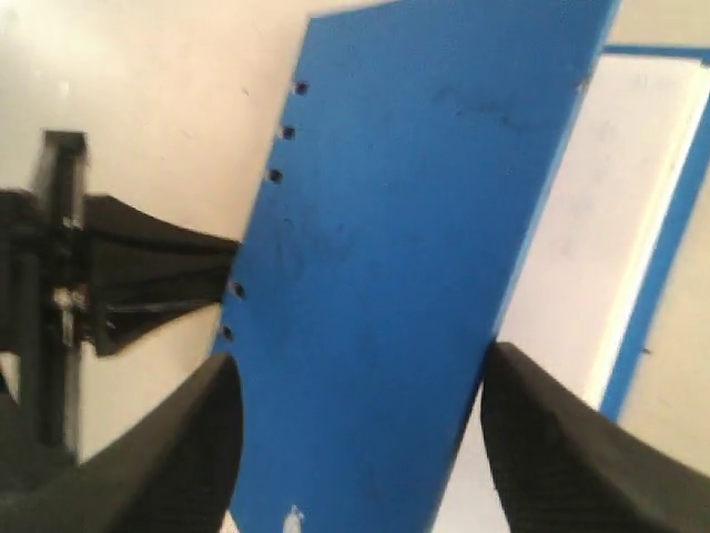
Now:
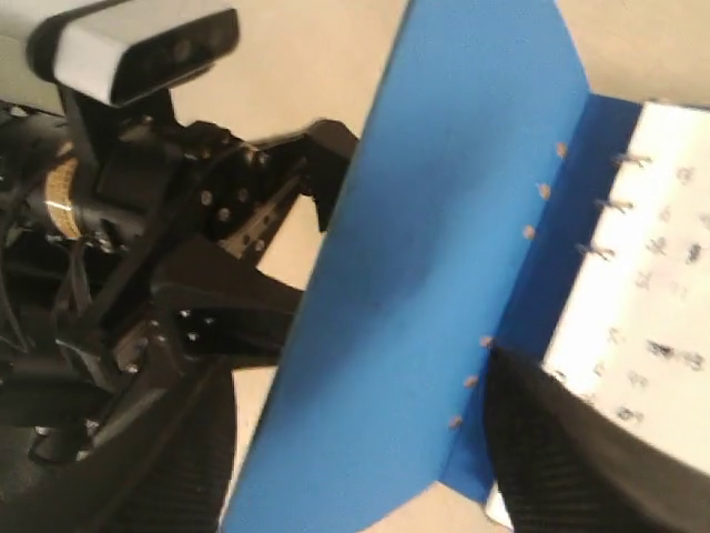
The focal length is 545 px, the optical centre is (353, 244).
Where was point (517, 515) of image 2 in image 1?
on the gripper
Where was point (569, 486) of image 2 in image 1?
on the gripper
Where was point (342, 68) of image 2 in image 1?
[149, 92]
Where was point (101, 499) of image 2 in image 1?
on the gripper
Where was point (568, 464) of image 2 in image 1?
on the gripper
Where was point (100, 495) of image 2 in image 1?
on the gripper
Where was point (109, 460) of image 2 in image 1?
on the gripper
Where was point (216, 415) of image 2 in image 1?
on the gripper
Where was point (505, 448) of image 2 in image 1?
on the gripper
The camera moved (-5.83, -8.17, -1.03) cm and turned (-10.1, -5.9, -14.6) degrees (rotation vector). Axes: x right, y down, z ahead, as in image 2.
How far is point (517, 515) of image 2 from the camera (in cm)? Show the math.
Match in image 1: it moves with the camera, so can't triangulate
Estimated depth ~ 8.8 cm
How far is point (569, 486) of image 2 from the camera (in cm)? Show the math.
Match in image 1: it moves with the camera, so can't triangulate
Estimated depth ~ 7.2 cm
